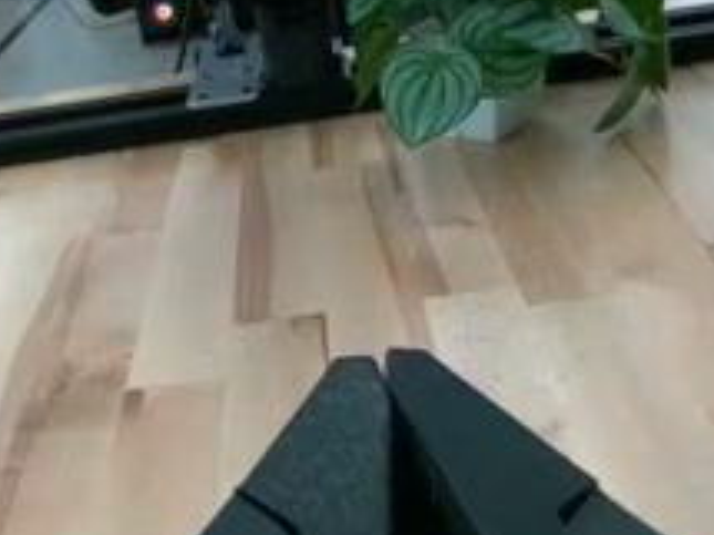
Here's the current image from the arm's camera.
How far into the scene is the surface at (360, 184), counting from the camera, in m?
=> ~0.631 metres.
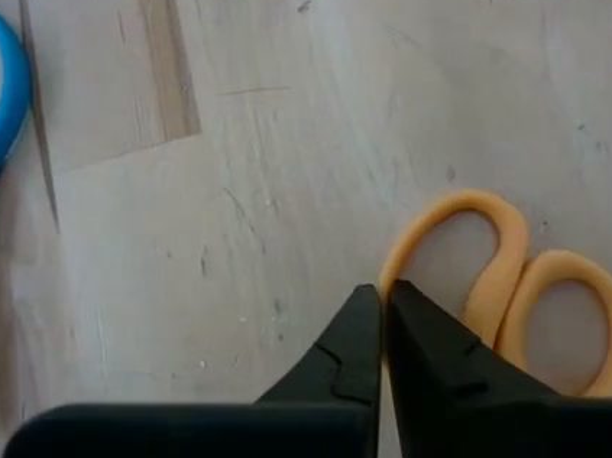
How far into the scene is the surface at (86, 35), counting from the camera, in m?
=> ~0.128 metres.
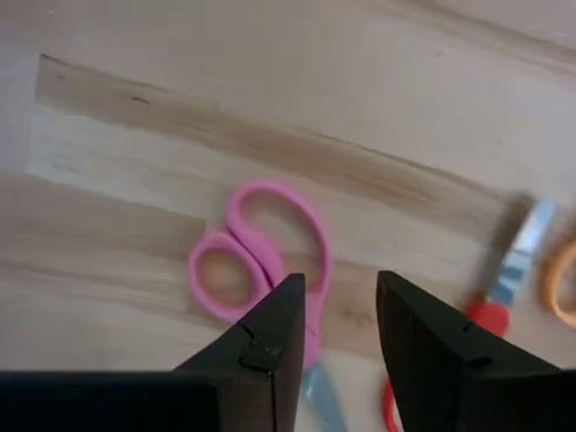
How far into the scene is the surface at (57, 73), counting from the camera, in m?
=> ~0.139 metres.
